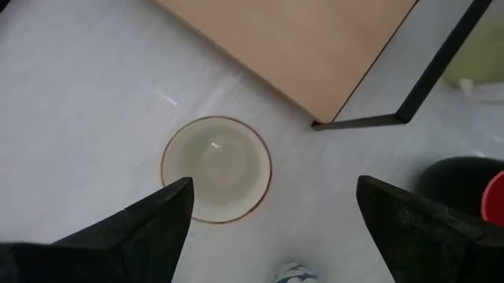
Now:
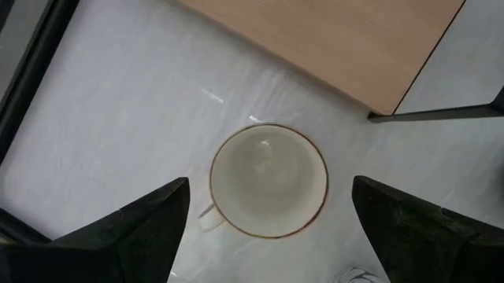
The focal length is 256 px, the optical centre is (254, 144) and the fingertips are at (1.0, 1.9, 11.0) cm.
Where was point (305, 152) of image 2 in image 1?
[254, 150]
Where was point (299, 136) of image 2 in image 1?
[250, 131]
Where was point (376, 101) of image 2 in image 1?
[319, 110]
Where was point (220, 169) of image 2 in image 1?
[170, 162]
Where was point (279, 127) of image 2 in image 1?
[233, 121]
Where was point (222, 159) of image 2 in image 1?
[173, 152]
